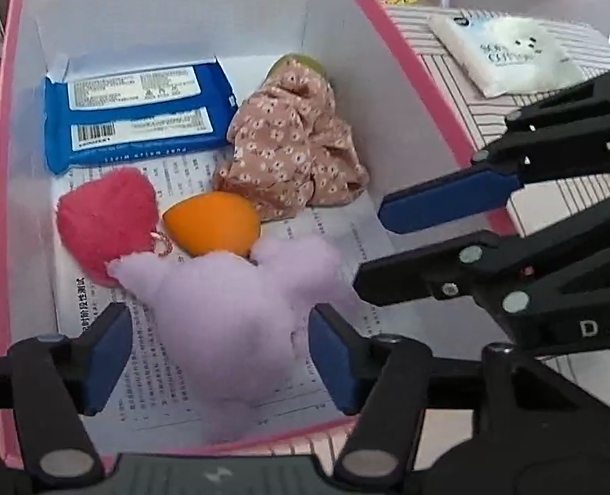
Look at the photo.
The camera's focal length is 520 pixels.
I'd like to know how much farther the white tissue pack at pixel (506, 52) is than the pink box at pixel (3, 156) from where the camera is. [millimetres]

224 mm

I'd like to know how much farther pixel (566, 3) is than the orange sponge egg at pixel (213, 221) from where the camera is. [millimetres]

648 mm

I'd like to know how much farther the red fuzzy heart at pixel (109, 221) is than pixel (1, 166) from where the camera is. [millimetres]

71 mm

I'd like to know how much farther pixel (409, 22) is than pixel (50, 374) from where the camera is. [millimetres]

353 mm

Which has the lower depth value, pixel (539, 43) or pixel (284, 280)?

pixel (284, 280)

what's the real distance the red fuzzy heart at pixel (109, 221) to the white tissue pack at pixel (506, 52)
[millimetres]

357 mm

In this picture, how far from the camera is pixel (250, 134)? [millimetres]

259 mm

